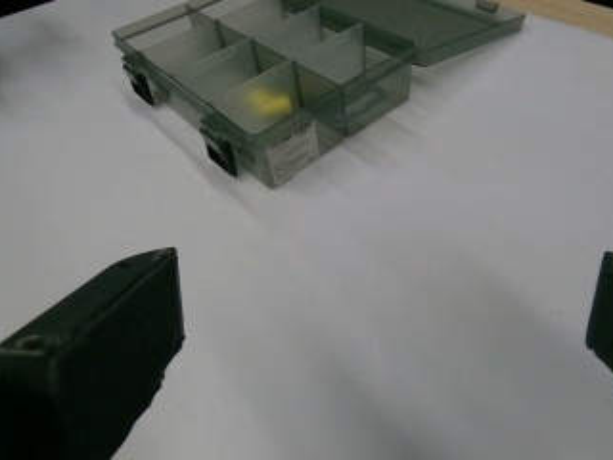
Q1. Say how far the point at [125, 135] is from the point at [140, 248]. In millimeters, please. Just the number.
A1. 116

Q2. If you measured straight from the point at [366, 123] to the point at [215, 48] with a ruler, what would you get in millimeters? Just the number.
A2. 144

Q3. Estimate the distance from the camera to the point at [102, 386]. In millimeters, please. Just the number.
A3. 66

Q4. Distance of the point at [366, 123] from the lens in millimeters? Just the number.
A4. 275

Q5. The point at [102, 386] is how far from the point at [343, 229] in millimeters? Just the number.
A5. 168

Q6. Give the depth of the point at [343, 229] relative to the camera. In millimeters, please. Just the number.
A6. 225

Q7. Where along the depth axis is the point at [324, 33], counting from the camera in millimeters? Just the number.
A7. 329

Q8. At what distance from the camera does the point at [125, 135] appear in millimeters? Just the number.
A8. 315

